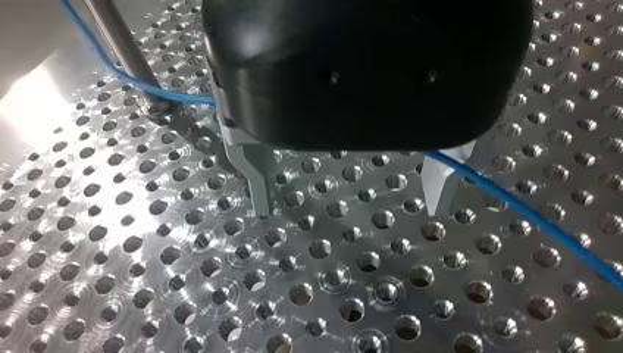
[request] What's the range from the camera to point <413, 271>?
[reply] 17 centimeters.
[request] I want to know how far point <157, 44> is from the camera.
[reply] 29 centimeters.
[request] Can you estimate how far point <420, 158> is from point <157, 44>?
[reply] 19 centimeters.
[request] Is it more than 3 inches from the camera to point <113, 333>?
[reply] Yep.
